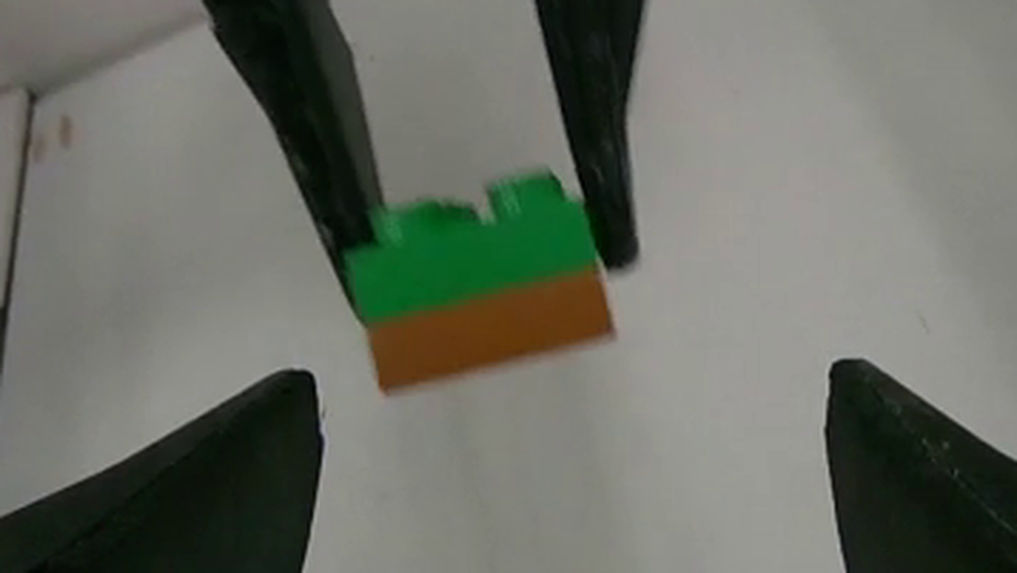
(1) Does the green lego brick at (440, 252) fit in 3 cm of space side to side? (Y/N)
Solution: Y
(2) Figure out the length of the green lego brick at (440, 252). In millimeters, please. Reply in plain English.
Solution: The true length of the green lego brick at (440, 252), not its pixel size, is 32 mm.
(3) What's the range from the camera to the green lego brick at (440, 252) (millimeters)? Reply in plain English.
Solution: Along the camera's viewing axis, the green lego brick at (440, 252) is 147 mm out.
